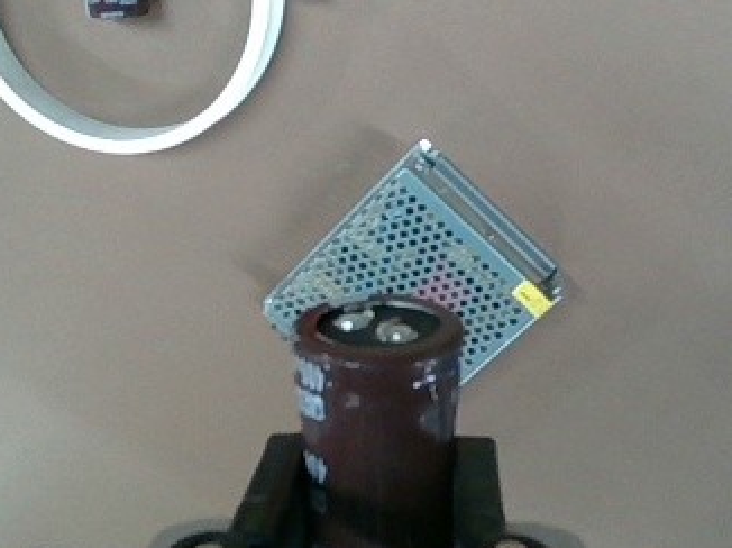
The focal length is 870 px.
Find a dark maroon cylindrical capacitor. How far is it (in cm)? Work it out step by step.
Position in the image: (378, 362)
Endpoints: (313, 489), (450, 489)
Span in pixels = 450 - 313 = 137 px
Physical span: about 2.3 cm
Depth = focal length * physical span / span in pixels = 870 * 2.3 / 137 = 14.6 cm
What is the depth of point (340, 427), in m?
0.14
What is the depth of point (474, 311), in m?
0.43
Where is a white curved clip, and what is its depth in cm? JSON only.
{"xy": [34, 104], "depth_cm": 44.2}
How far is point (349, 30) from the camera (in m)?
0.43
